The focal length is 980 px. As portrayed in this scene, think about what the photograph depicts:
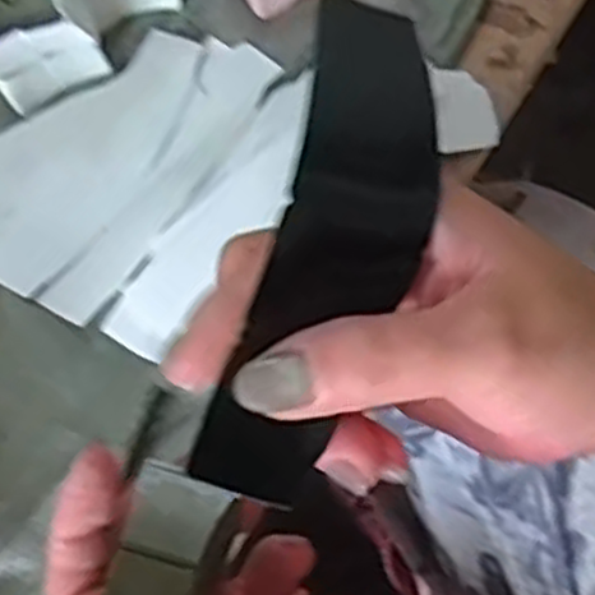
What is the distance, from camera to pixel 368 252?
0.871 feet

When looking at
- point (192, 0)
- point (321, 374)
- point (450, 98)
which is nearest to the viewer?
point (321, 374)

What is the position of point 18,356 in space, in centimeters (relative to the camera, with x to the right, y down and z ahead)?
(-10.8, 2.3, 38.9)

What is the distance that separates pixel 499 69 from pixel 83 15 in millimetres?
178

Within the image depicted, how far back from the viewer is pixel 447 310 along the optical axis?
23.5cm

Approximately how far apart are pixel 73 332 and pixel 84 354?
0.01 metres

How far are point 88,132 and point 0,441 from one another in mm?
142

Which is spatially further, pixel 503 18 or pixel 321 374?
pixel 503 18

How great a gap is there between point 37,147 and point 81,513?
21.0 centimetres

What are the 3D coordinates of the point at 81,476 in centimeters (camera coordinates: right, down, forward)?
(-5.9, 4.9, 27.2)

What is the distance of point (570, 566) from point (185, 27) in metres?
0.33

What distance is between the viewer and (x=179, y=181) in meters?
0.41

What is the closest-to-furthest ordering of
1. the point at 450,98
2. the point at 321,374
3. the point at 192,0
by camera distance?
the point at 321,374, the point at 450,98, the point at 192,0

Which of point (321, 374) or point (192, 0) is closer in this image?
point (321, 374)

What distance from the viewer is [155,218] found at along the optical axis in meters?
0.40

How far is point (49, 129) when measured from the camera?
1.433 ft

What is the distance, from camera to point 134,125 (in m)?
0.43

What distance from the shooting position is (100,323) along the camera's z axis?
391mm

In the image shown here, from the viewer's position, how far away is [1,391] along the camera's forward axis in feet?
1.26

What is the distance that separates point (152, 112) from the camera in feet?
1.43

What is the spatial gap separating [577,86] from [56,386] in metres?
0.91

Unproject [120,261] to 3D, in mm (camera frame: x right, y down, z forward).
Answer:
(-70, -15, 398)
